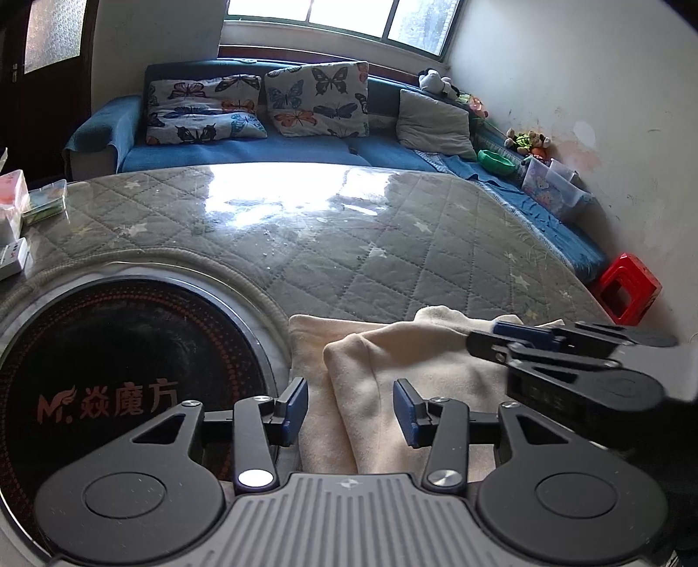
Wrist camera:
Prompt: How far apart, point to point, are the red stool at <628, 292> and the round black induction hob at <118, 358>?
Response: Roughly 195.8 cm in a straight line.

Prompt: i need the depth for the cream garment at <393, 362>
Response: 21.4 cm, roughly.

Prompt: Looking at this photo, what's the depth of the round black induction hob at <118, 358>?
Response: I'd say 18.5 cm.

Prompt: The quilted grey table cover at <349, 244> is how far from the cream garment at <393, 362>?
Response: It comes to 16.1 cm.

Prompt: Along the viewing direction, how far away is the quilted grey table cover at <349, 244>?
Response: Approximately 33.6 cm.

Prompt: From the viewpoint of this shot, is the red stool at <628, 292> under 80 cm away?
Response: No.

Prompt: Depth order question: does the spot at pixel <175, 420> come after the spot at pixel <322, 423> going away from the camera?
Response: No.

